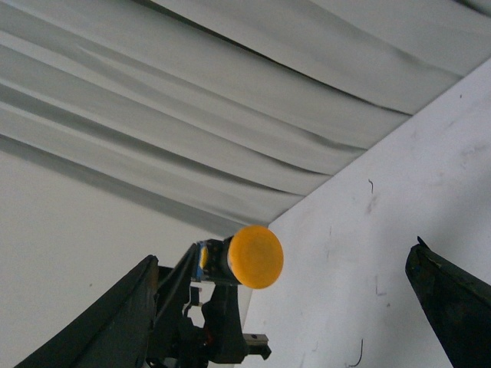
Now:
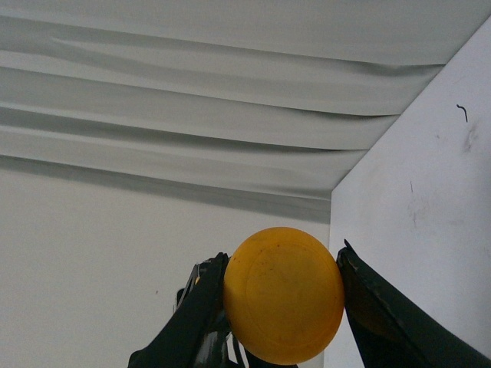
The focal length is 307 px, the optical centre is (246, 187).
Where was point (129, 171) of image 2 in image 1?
[92, 166]
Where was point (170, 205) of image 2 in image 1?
[123, 205]
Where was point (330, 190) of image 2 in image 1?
[268, 222]
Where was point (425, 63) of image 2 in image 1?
[355, 145]
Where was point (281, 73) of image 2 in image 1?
[255, 124]
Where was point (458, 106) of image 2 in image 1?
[369, 180]
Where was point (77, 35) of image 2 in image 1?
[103, 52]
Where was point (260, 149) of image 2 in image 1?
[220, 176]
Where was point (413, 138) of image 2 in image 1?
[338, 195]
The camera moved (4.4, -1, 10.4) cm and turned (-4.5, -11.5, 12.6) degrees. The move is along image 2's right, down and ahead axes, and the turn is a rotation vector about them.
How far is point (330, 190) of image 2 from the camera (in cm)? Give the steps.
Match in image 1: (268, 222)
Lens distortion: small
Without the rotation = (268, 222) rotated by (4.5, 11.5, -12.6) degrees = (336, 186)
Parallax in x = 336 - 330 = 6 px, too small to triangulate
Depth by eye: about 82.8 cm
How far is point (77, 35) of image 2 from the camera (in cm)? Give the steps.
Match in image 1: (103, 52)
Lens distortion: small
Without the rotation = (103, 52) rotated by (4.5, 11.5, -12.6) degrees = (142, 61)
Parallax in x = 142 - 77 = 65 px
Pixels from centre = 142 - 246 = -104 px
Depth = (focal length * move right - pixels from centre * move ahead) / parallax = (307 * 4.4 - (-104) * 10.4) / 65 = (1350.8 - (-1081.6)) / 65 = 2432.4 / 65 = 37.4 cm
